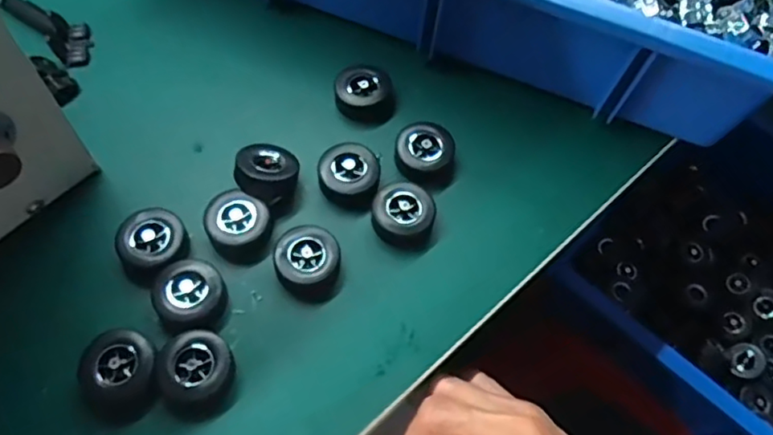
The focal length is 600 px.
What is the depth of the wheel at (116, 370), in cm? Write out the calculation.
Edges: (118, 328), (118, 424)
True span ≈ 4.9 cm
Apparent span = 424 − 328 = 96 px
Distance from the camera = focal length × true span ÷ apparent span = 600 × 4.9 ÷ 96 = 30.6 cm
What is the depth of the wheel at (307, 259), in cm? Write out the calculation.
Edges: (307, 224), (307, 302)
True span ≈ 4.4 cm
Apparent span = 302 − 224 = 78 px
Distance from the camera = focal length × true span ÷ apparent span = 600 × 4.4 ÷ 78 = 33.8 cm
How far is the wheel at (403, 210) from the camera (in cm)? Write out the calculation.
Edges: (404, 181), (405, 247)
True span ≈ 4.0 cm
Apparent span = √((405 − 404)² + (247 − 181)²) = 66 px
Distance from the camera = focal length × true span ÷ apparent span = 600 × 4.0 ÷ 66 = 36.4 cm
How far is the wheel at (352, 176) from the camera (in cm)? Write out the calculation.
Edges: (349, 142), (349, 209)
True span ≈ 4.1 cm
Apparent span = 209 − 142 = 67 px
Distance from the camera = focal length × true span ÷ apparent span = 600 × 4.1 ÷ 67 = 36.7 cm
